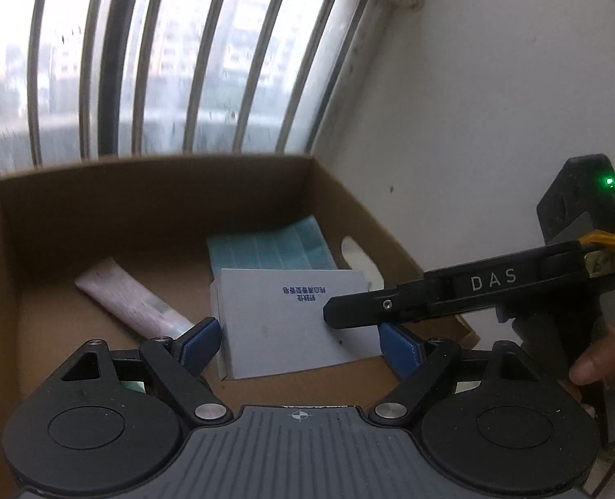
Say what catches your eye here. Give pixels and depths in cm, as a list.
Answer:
- white wall [463, 126]: 53.2 cm
- pale pink tube [129, 301]: 24.2 cm
- open cardboard box [158, 199]: 28.2 cm
- folded light blue cloth [268, 248]: 36.2 cm

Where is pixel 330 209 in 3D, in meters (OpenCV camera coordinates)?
(0.026, -0.046, 0.350)

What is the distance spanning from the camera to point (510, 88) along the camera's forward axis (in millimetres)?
422

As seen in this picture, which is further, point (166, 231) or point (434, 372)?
point (166, 231)

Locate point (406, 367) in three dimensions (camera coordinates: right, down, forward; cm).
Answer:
(3.9, 4.6, 10.8)

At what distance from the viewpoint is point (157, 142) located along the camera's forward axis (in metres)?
0.58

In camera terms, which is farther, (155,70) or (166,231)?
(155,70)

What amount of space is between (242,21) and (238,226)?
435 mm

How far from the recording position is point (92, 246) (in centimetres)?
27.1

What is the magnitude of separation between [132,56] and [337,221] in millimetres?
510

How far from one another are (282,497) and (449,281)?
0.10m

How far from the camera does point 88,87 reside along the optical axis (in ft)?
1.34

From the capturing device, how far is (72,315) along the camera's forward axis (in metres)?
0.23

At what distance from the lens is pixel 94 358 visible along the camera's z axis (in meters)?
0.08

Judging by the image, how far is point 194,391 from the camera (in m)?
0.07

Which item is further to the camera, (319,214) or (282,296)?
(319,214)

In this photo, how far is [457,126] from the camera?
54.4 centimetres

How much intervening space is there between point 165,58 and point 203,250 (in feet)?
1.37
